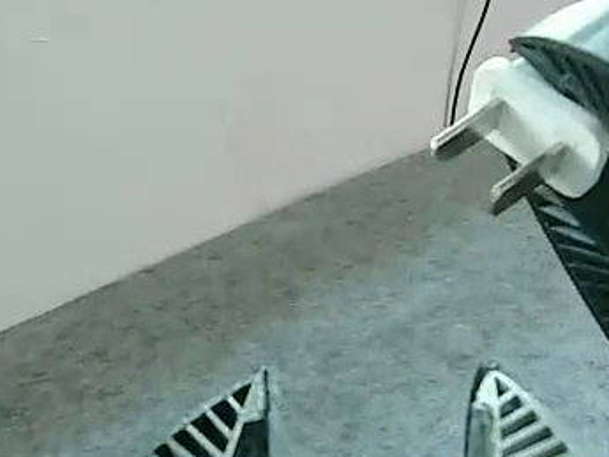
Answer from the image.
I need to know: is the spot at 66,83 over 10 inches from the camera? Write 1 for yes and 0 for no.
1
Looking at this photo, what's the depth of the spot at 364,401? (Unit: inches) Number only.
15.4
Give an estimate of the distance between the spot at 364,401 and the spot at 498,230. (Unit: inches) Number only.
7.9
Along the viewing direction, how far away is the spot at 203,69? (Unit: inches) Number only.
19.9
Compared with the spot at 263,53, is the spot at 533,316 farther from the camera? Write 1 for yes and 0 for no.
0
